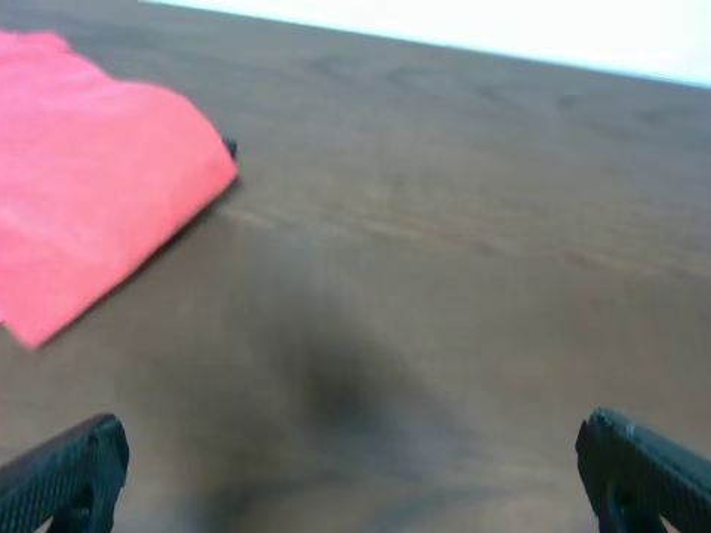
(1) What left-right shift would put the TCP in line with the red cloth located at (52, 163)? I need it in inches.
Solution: The lateral offset of the red cloth from the gripper fingertips is 7.8 in to the left.
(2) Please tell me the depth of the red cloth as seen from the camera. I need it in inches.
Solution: The estimated depth of the red cloth from the camera is 12.3 in.
